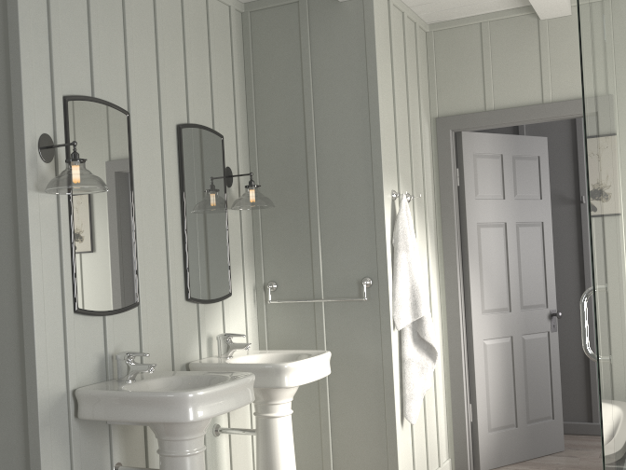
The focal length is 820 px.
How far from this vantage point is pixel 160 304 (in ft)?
12.0

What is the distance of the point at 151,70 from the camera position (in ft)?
12.2

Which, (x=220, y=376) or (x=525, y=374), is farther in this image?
(x=525, y=374)

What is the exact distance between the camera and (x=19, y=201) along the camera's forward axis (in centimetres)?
292

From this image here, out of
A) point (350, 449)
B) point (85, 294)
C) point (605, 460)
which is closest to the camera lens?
point (605, 460)

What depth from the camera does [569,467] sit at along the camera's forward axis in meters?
5.14

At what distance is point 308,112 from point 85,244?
166 centimetres

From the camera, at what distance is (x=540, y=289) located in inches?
218

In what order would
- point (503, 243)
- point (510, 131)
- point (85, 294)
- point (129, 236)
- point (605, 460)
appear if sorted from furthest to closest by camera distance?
point (510, 131) > point (503, 243) > point (129, 236) > point (85, 294) > point (605, 460)

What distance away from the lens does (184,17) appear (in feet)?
13.1

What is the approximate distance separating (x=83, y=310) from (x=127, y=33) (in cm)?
123

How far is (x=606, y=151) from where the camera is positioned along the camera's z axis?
207cm

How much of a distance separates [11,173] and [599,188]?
6.58 feet

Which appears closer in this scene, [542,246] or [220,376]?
[220,376]

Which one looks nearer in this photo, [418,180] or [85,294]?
[85,294]

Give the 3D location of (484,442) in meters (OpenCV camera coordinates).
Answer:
(1.06, 1.28, 5.13)

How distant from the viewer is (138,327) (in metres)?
3.48

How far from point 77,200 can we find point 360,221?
1629 mm

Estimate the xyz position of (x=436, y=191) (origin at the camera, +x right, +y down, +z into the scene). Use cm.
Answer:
(76, -27, 518)

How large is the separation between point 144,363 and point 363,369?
50.0 inches

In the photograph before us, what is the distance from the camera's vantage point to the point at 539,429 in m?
5.44

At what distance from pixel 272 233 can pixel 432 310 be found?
1.12 meters

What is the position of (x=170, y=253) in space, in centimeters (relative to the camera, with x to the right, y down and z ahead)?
(-65, 8, 373)
